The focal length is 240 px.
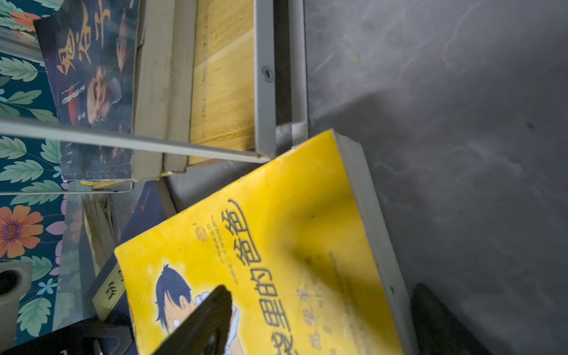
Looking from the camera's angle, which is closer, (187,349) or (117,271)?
(187,349)

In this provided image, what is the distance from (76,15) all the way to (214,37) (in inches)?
6.13

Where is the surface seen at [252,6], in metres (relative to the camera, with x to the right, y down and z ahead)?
(-0.016, -0.083, 0.122)

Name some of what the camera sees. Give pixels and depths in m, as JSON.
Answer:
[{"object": "shelf", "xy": [221, 65], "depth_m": 0.139}, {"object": "yellow book", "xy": [294, 249], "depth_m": 0.108}]

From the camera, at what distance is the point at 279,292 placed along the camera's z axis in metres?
0.116

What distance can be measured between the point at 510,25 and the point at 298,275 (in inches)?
4.75

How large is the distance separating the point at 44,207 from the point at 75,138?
2.526 ft

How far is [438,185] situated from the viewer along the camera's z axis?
0.283ft

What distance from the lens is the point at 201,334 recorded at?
0.247 ft

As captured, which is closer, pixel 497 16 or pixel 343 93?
pixel 497 16

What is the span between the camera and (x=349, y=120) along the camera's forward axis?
4.45 inches

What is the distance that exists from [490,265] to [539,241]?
16mm

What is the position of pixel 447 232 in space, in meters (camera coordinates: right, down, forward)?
(0.062, 0.019, 0.084)

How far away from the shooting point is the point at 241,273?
0.131m

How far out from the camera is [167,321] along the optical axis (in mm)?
181

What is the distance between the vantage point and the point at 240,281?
0.434ft

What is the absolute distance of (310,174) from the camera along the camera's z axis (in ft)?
0.326
